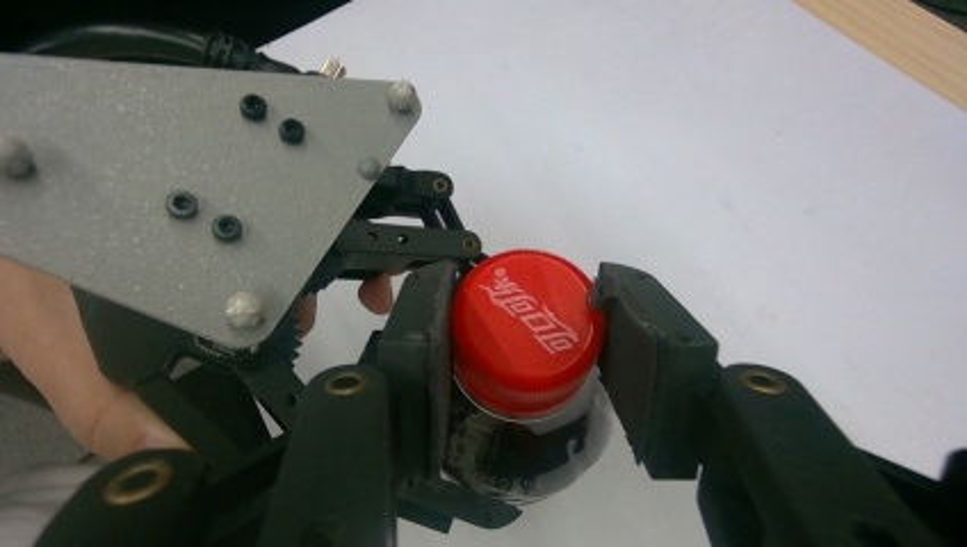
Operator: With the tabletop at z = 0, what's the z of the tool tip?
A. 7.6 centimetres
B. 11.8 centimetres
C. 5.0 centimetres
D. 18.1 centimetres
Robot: D.
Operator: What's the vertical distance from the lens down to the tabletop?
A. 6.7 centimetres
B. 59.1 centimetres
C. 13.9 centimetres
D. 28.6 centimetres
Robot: D.
